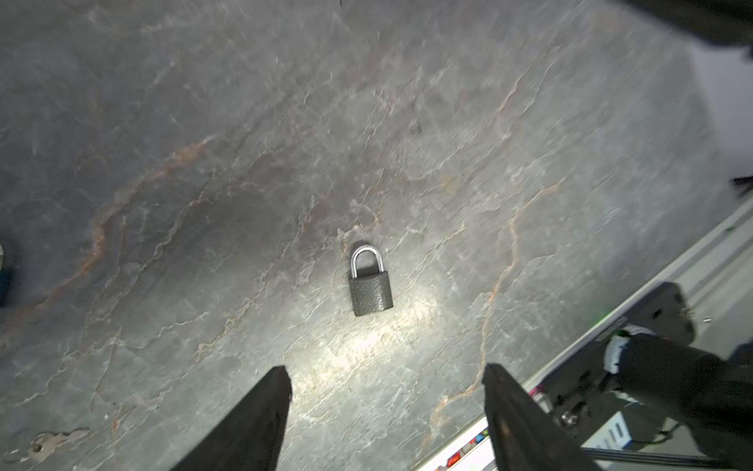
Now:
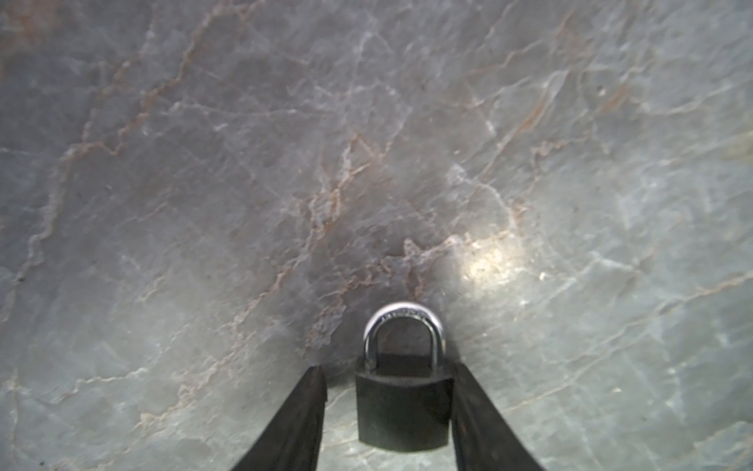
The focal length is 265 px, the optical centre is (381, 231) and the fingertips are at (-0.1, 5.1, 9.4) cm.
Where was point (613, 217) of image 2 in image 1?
[410, 214]
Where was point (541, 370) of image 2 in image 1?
[400, 280]
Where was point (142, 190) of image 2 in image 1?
[223, 217]
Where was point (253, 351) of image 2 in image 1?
[270, 291]
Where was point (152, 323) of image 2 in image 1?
[216, 283]
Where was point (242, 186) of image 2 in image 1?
[269, 212]
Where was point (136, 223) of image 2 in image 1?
[217, 232]
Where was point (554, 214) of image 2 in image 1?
[390, 214]
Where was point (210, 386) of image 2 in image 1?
[244, 317]
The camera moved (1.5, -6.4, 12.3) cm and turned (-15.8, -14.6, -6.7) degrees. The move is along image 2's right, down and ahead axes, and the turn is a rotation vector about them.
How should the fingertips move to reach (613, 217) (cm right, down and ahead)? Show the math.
Same point in image 1: (410, 214)
Lens distortion: small
Corrected for the turn = (410, 214) rotated by (15.8, 14.6, 6.7) degrees = (493, 142)
Disparity in x = 493 - 613 = -120 px
Pixels from centre = 493 - 381 = 112 px
Depth = (focal length * move right - pixels from centre * move ahead) / disparity = (265 * 1.5 - 112 * 12.3) / (-120) = (397.5 - 1377.6) / (-120) = -980.1 / (-120) = 8.2 cm
Right of the camera = (x - centre x) * depth / focal length = (613 - 381) * 8.2 / 265 = 7.2 cm
Down from the camera = (y - centre y) * depth / focal length = (217 - 231) * 8.2 / 265 = -0.4 cm
From the fingertips = (right, down, depth) - fingertips = (7.2, -0.4, 8.2) - (-0.1, 5.1, 9.4) = (7.3, -5.5, -1.2) cm
Is that point where the fingertips would close? no
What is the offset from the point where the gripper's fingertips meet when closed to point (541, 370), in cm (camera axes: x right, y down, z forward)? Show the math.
Same point in image 1: (400, 280)
Lens distortion: small
Corrected for the turn = (400, 280) rotated by (15.8, 14.6, 6.7) degrees = (468, 213)
Disparity in y = 213 - 370 = -157 px
Pixels from centre = 213 - 231 = -18 px
Depth = (focal length * move down - pixels from centre * move ahead) / disparity = (265 * (-6.4) - (-18) * 12.3) / (-157) = (-1696 - (-221.4)) / (-157) = -1474.6 / (-157) = 9.4 cm
Right of the camera: about 5.7 cm
Down from the camera: about 4.6 cm
From the fingertips = (right, down, depth) - fingertips = (5.7, 4.6, 9.4) - (-0.1, 5.1, 9.4) = (5.8, -0.5, 0.0) cm
Is that point where the fingertips would close? no
